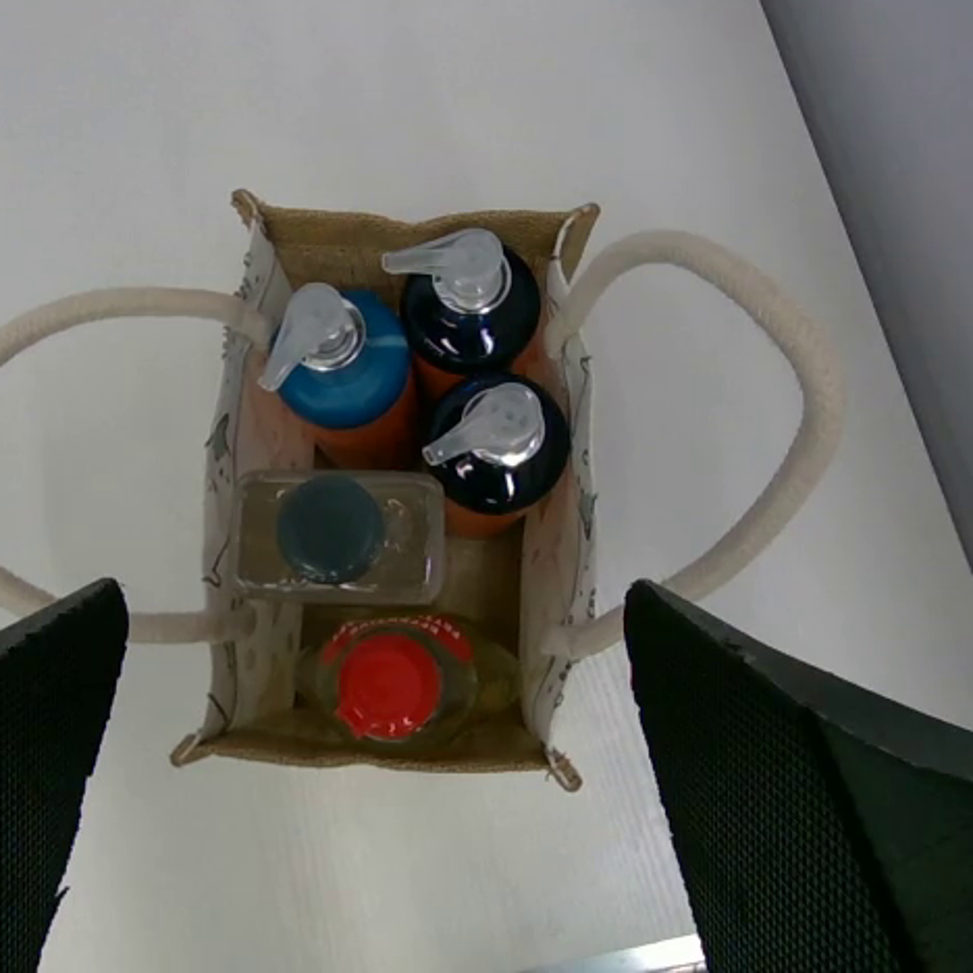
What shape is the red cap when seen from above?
It is roughly round.
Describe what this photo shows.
An open bag with thick cream rope handles stands on a pale surface, seen from above. Inside are three pump bottles, a clear bottle with a dark cap and a bottle with a red cap. Dark gripper fingers show at the lower left and right edges.
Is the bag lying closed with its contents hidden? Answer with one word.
No
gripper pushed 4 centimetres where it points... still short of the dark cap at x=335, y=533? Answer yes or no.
yes
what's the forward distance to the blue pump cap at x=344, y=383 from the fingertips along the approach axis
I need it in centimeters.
14.6 centimetres
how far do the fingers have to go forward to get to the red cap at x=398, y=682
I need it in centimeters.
2.5 centimetres
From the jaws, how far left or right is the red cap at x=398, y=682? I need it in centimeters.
0.6 centimetres to the right
